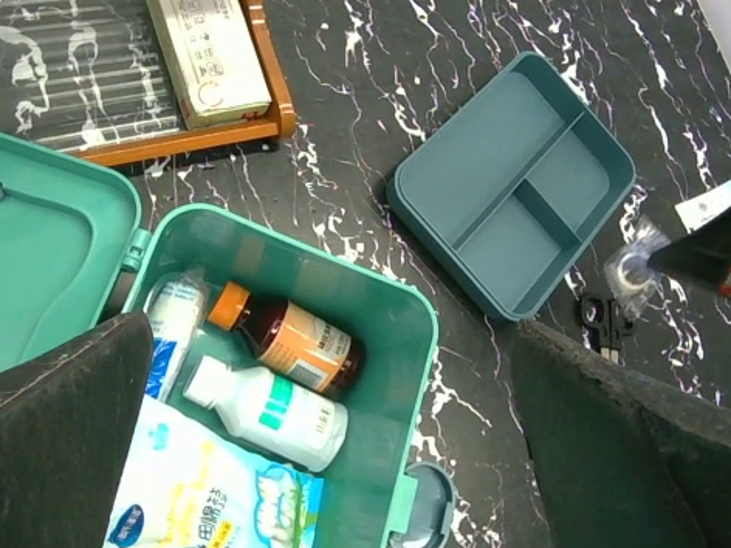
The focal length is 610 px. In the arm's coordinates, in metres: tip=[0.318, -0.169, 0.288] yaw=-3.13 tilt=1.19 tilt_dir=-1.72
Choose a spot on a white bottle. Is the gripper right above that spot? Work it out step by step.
White bottle: at (264, 407)
Spot straight below the gripper: (184, 390)
Gap right in the image ≈ 0.045 m
Gap up in the image ≈ -0.010 m
Image right, in the arm's axes = (cos(yaw), sin(yaw)) = (cos(-3.13), sin(-3.13)) = (-1.000, -0.012)
Image up, in the arm's axes = (-sin(yaw), cos(yaw)) = (0.012, -1.000)
Move = gap right × image right + gap up × image up = 0.045 × (-1.000, -0.012) + (-0.010) × (0.012, -1.000) = (-0.045, 0.009) m
Goal = tip + move = (0.318, -0.169) + (-0.045, 0.009) = (0.273, -0.160) m
Distance to move = √((-0.045)² + 0.009²) = 0.046 m
Lined up (within 0.02 m)? 0.046 ≥ 0.02, so no
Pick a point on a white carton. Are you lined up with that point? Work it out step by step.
White carton: at (209, 51)
Spot straight below the gripper: (184, 390)
Gap right in the image ≈ -0.002 m
Gap up in the image ≈ 0.224 m
Image right, in the arm's axes = (cos(yaw), sin(yaw)) = (cos(-3.13), sin(-3.13)) = (-1.000, -0.012)
Image up, in the arm's axes = (-sin(yaw), cos(yaw)) = (0.012, -1.000)
Move = gap right × image right + gap up × image up = -0.002 × (-1.000, -0.012) + 0.224 × (0.012, -1.000) = (0.005, -0.224) m
Goal = tip + move = (0.318, -0.169) + (0.005, -0.224) = (0.323, -0.393) m
Distance to move = √(0.005² + (-0.224)²) = 0.224 m
Lined up (within 0.02 m)? 0.224 ≥ 0.02, so no
